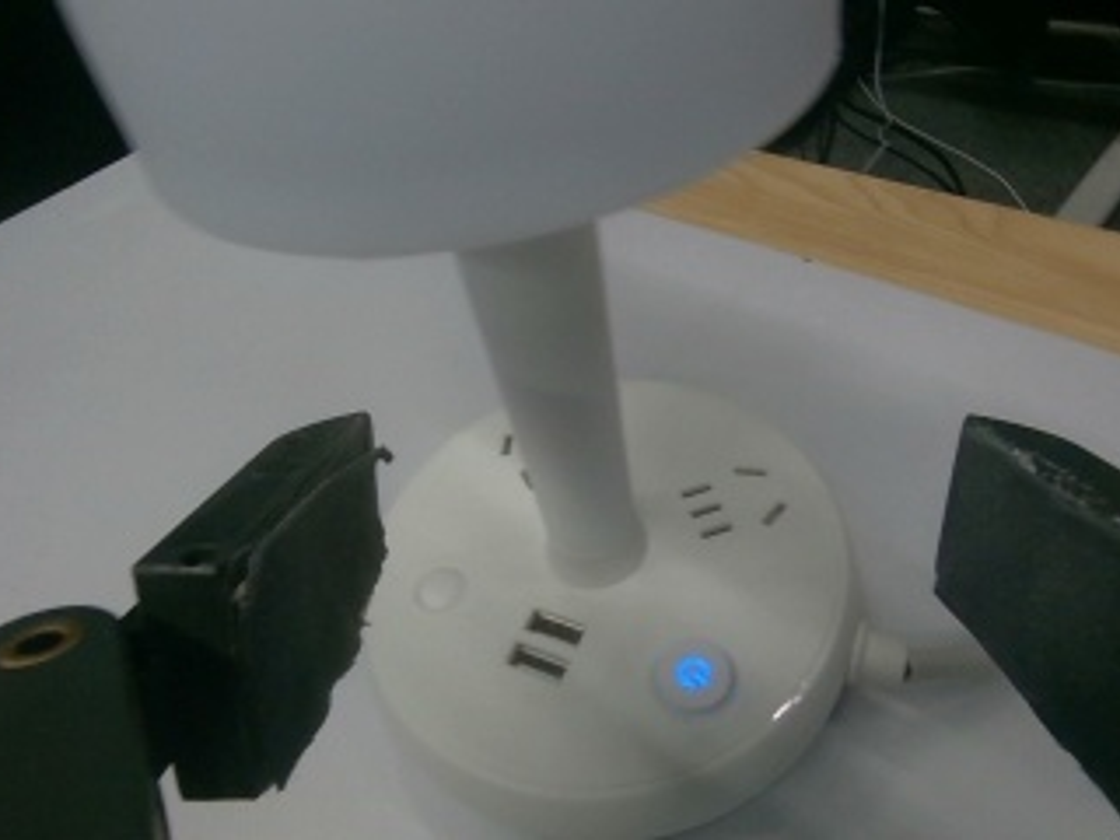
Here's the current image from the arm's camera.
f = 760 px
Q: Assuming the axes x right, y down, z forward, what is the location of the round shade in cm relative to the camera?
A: -2.1, -2.6, 6.8
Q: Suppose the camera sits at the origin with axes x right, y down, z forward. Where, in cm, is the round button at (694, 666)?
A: 2.3, 5.1, 15.7
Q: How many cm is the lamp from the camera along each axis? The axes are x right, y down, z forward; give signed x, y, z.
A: 0.7, 4.3, 16.8
